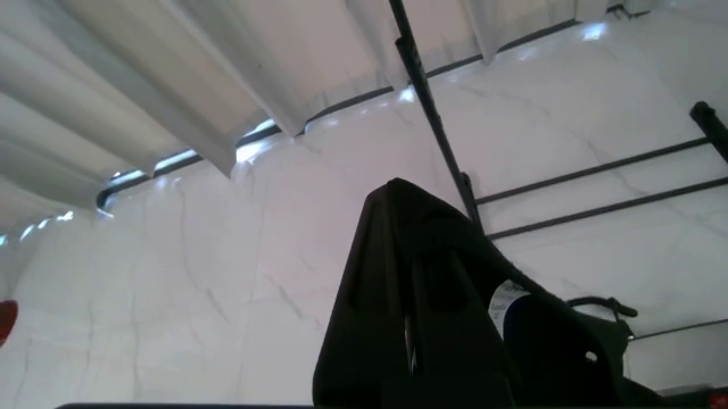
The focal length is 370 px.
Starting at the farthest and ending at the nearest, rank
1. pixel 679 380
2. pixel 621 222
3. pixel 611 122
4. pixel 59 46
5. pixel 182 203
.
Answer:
pixel 182 203, pixel 59 46, pixel 611 122, pixel 621 222, pixel 679 380

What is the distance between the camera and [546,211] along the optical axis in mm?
1153

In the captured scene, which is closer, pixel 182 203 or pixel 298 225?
pixel 298 225

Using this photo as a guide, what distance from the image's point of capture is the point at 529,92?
4.634 ft

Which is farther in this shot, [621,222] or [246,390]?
[246,390]

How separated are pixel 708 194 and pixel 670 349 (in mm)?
445

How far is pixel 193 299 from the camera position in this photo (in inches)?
61.06

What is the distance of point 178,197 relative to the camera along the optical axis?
195.5 centimetres

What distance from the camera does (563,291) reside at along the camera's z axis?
1.010m

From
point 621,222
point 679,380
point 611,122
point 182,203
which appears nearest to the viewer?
point 679,380

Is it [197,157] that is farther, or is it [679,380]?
[197,157]

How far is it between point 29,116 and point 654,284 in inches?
100.03

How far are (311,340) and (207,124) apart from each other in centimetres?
113.7

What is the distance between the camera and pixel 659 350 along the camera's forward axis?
87.6 centimetres

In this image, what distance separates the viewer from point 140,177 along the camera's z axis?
2.118 m

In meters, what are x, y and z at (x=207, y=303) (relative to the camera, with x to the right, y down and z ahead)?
(-0.636, 0.403, 1.513)

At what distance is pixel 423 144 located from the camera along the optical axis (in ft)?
4.905

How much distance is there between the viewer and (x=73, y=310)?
1.843 m

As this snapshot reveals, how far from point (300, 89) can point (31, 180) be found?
64.77 inches

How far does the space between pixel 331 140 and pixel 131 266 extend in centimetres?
118.4

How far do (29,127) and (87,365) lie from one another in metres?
1.183

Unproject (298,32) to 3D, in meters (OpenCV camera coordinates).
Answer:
(-0.257, -0.701, 1.483)

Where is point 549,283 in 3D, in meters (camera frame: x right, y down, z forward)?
(0.526, 0.218, 1.033)
